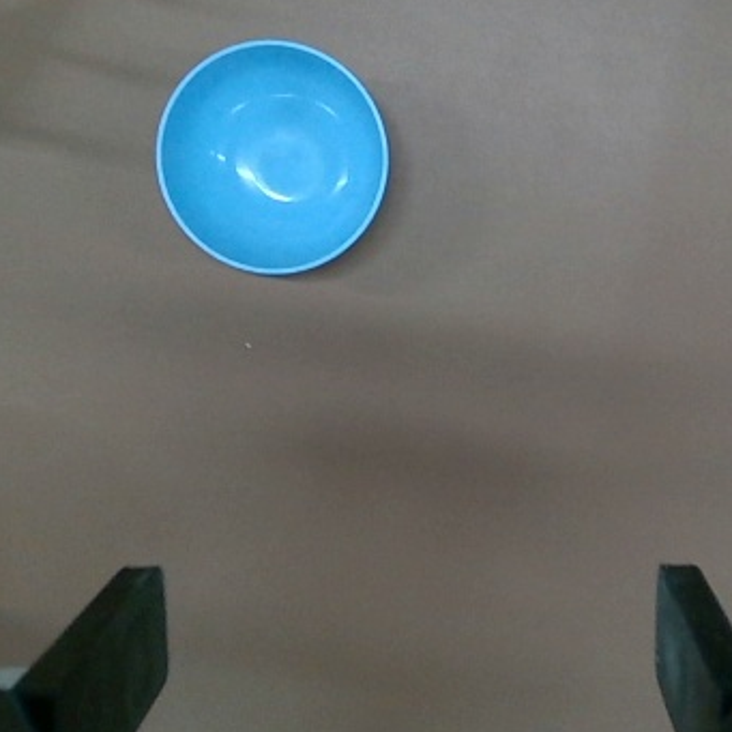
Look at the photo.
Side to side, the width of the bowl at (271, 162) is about 13.3 cm.
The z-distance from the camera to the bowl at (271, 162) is 52.0 cm.
